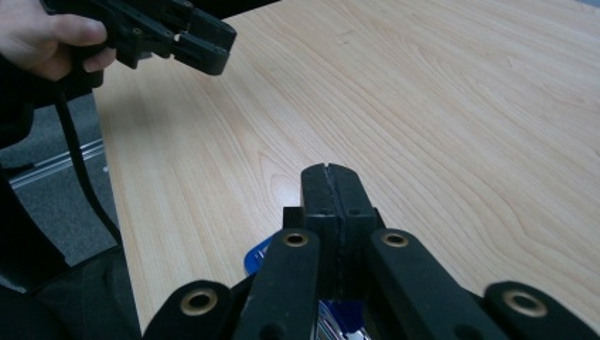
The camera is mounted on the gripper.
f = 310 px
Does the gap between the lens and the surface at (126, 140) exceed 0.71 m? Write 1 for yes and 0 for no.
0

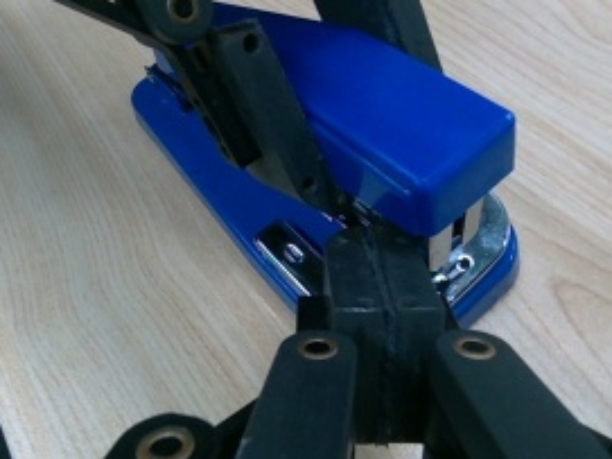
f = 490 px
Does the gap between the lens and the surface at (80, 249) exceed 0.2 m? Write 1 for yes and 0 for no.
0

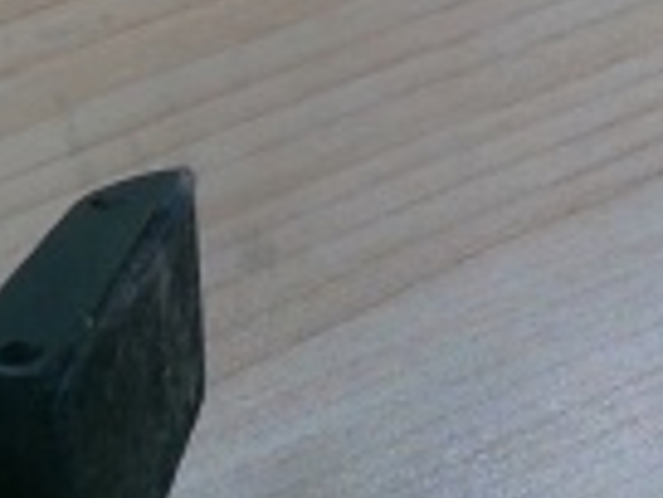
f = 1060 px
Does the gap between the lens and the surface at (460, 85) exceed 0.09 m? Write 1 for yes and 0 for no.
1

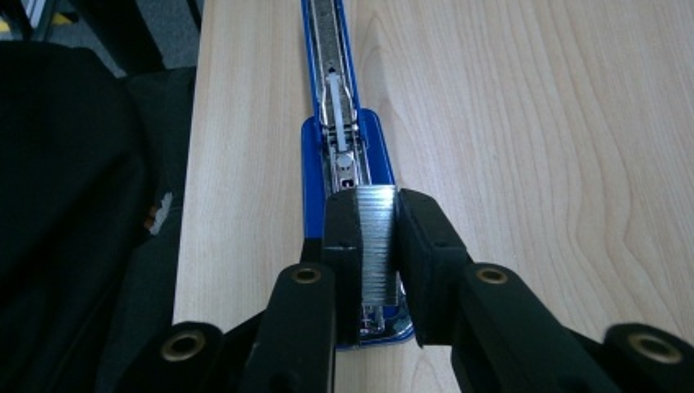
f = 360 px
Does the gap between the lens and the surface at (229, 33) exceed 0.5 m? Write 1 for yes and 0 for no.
0

